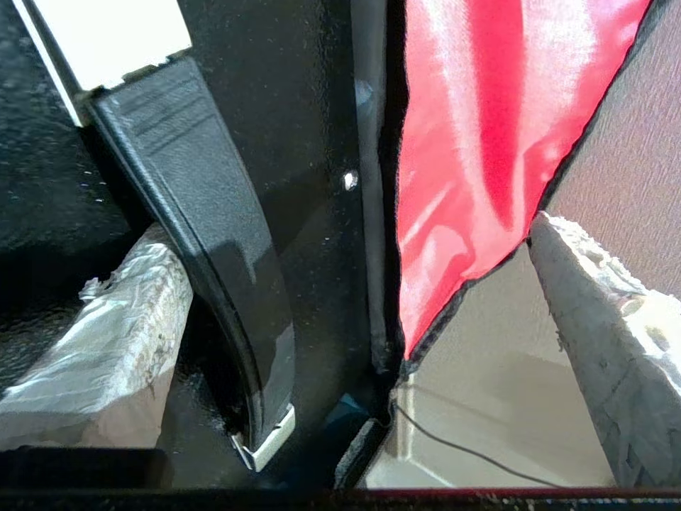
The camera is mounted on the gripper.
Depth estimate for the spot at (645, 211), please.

32.9 centimeters

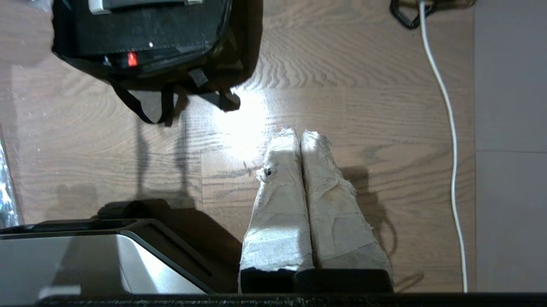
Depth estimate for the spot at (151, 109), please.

61.6 centimeters

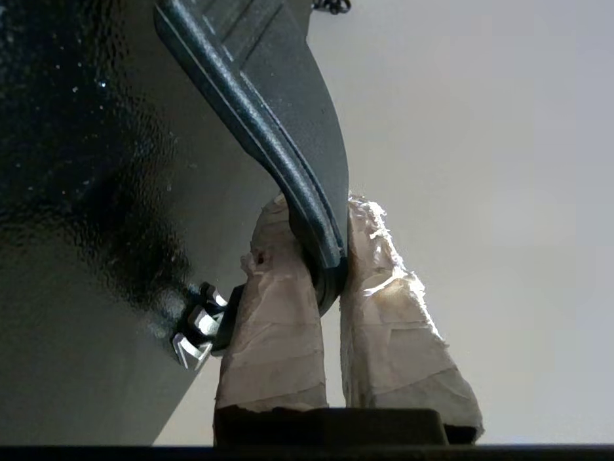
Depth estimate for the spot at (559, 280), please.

38.4 centimeters

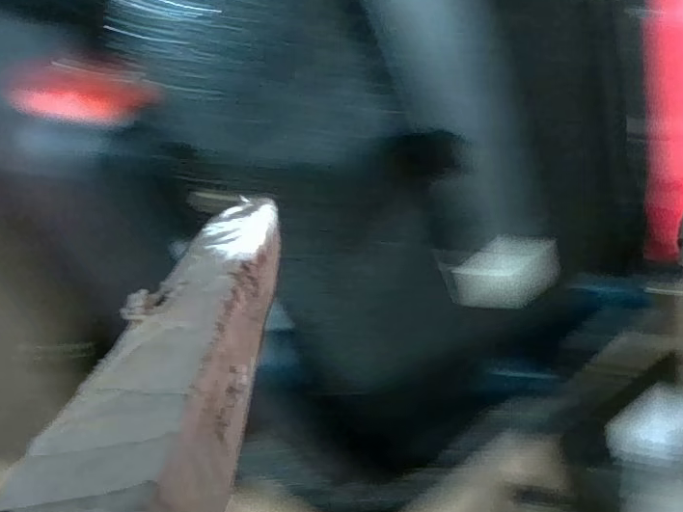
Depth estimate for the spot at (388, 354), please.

25.8 centimeters

